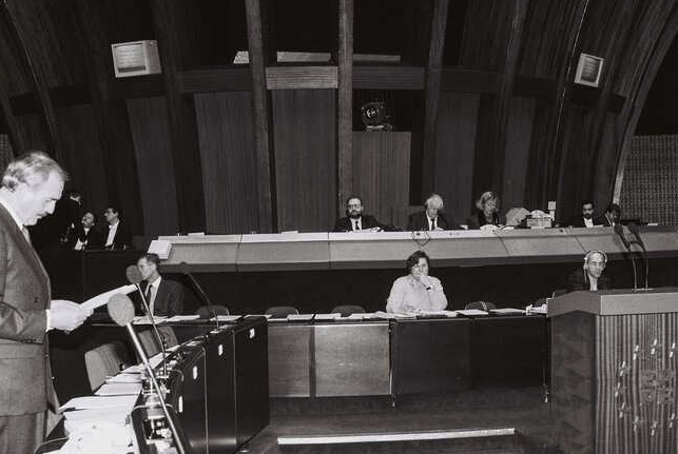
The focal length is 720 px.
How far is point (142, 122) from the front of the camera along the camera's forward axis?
11.2 m

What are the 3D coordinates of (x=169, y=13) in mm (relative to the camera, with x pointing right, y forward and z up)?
(-2393, 10195, 3017)

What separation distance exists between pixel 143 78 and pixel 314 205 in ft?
10.6

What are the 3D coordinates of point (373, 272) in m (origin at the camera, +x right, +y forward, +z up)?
(0.39, 8.07, -0.51)

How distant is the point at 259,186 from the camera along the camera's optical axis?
10.5 meters

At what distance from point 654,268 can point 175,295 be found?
5.73 m

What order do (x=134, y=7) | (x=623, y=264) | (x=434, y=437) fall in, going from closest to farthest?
(x=434, y=437), (x=623, y=264), (x=134, y=7)

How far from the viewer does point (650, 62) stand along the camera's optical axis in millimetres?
12829

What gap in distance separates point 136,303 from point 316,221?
3.77 meters

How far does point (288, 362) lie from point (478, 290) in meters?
3.33

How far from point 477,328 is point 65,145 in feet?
26.8

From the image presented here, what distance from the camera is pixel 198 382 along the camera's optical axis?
3.18 metres

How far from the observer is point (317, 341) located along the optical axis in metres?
5.57

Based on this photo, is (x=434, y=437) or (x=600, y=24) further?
(x=600, y=24)

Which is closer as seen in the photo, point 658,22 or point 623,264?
point 623,264

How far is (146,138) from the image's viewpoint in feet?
37.0

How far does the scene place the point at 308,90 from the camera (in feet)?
35.1

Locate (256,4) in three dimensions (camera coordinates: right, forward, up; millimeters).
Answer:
(-1110, 9758, 3004)

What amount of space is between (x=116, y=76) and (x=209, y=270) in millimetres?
4625

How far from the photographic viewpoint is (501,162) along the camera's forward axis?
442 inches

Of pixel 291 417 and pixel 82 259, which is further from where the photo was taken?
pixel 82 259

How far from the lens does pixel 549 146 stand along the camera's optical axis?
11860 millimetres

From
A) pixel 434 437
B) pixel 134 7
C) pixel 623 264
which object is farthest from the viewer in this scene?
pixel 134 7
